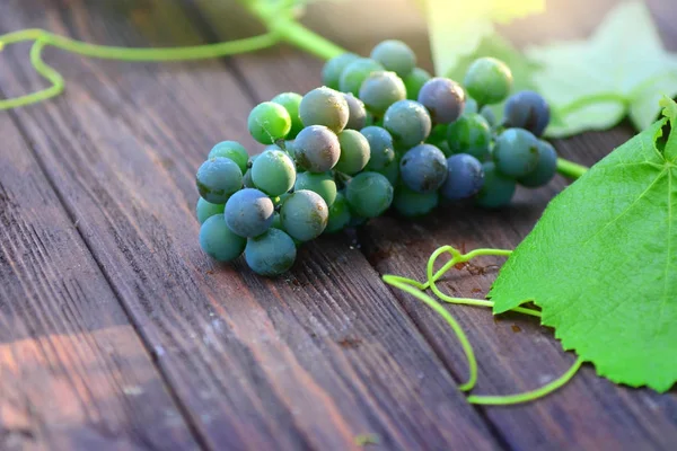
Query: Does the bunch of grapes at <369, 156> lie beyond 65 cm of the camera?
Result: No.
Query: Nearer to camera: the point at <134, 383>, or the point at <499, 193>?
Result: The point at <134, 383>.
Query: Check whether the point at <90, 123> lies at a greater depth than the grape at <304, 214>.
Result: Yes.
Query: What's the distance from my viewpoint to the green grape at <324, 108>?
Result: About 34.1 cm.
Query: Is the separation between the point at <596, 249> and the camera under 10 cm?
Result: No.
Query: What's the spatial distance between the bunch of grapes at <369, 156> and the grape at <304, 214>?
Result: About 2.9 cm.
Query: Length of the straight line joining the point at <596, 249> and the green grape at <324, 108>?
Result: About 8.5 cm.
Query: How far are the point at <90, 123> and the point at <499, 193> from each other?
Result: About 14.6 cm.
